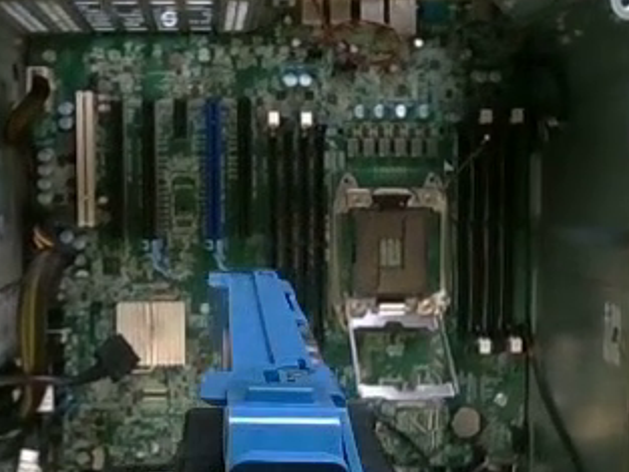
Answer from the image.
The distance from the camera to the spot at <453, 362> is 543 mm.
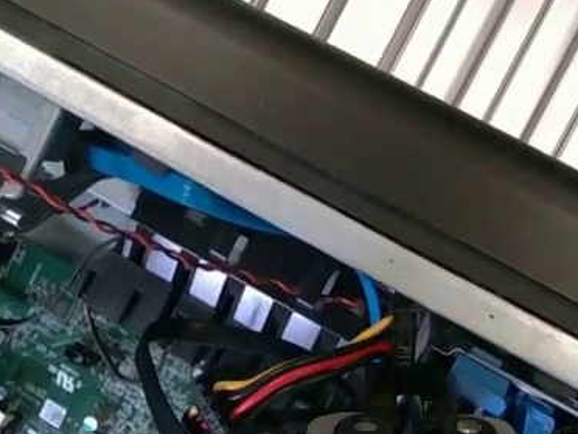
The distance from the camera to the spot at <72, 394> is 345 mm.
